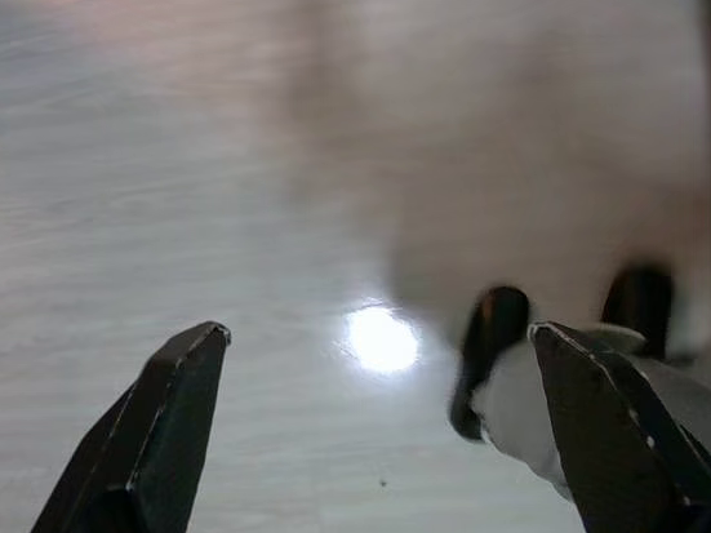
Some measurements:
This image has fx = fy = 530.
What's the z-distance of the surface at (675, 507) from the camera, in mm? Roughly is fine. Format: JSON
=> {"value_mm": 68}
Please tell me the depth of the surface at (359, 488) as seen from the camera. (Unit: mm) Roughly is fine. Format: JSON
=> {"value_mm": 650}
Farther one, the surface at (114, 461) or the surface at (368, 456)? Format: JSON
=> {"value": "surface at (368, 456)"}
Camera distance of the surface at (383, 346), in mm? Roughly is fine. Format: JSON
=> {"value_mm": 626}
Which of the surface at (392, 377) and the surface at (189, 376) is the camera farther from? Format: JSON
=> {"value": "surface at (392, 377)"}
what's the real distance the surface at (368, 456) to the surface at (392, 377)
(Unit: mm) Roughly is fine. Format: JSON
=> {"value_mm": 103}
